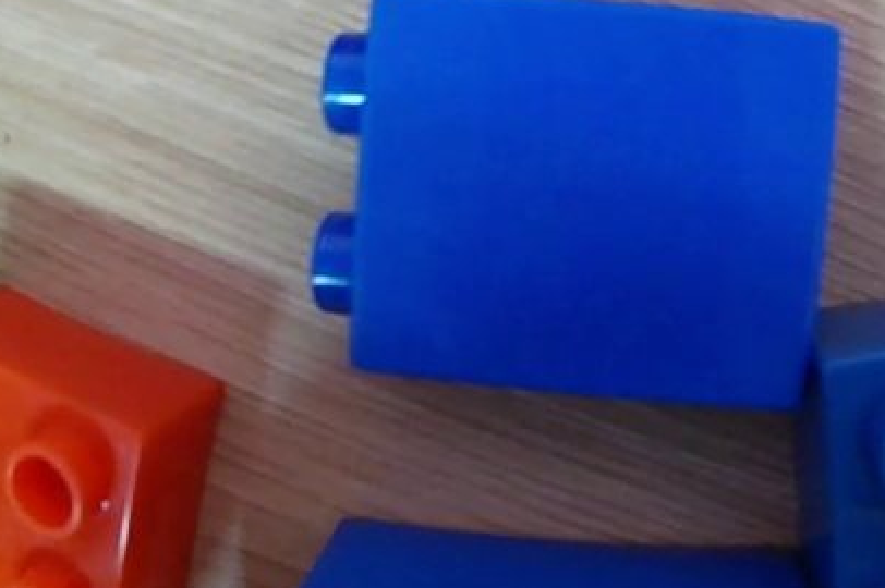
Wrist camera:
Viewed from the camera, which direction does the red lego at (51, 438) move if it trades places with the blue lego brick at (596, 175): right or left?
Right.
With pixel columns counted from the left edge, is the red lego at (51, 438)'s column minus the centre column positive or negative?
Negative.
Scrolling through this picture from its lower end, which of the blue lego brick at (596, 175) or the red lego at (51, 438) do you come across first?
The red lego.
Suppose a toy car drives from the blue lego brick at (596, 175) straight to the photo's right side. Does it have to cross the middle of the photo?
No.
